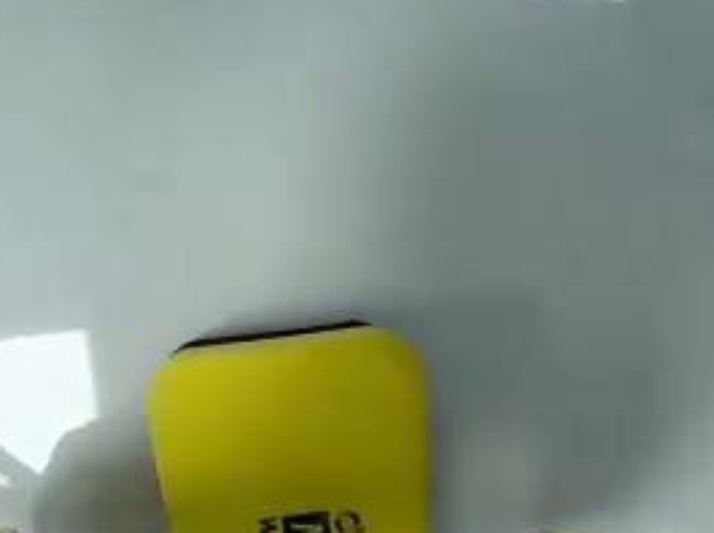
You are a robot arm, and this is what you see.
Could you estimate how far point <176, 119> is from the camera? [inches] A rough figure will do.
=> 5 inches.
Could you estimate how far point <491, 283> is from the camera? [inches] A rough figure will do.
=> 5 inches.
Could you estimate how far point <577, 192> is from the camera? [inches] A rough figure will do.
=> 5 inches.
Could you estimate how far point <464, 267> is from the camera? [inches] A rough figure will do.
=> 5 inches.
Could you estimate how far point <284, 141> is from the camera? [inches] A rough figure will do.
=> 5 inches.
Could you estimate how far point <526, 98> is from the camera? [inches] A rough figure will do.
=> 5 inches.
